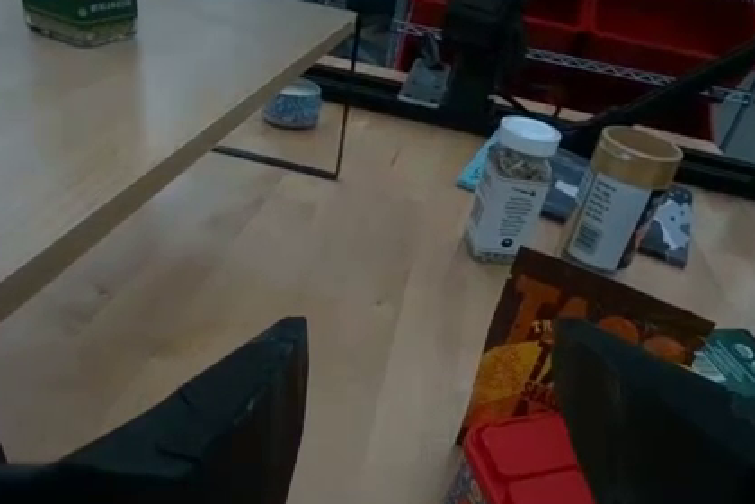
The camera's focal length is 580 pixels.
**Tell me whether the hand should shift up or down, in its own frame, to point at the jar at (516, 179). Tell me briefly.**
Move the gripper down.

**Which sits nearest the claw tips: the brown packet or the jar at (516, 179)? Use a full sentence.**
Of the two candidates, the brown packet and the jar at (516, 179), the one nearest the TCP is the brown packet.

